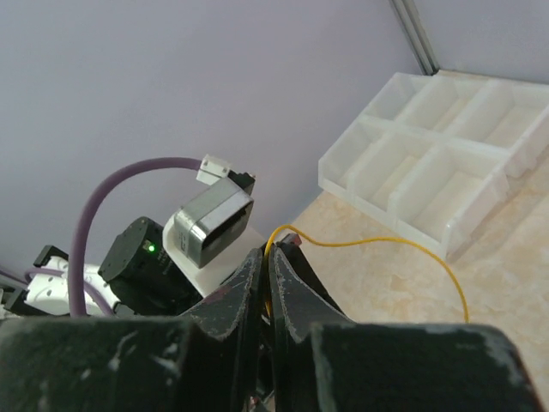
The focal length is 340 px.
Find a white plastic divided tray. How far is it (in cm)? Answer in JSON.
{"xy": [424, 162], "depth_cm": 59.3}
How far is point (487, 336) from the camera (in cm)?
3.4
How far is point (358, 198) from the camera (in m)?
0.69
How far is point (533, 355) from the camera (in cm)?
42.0
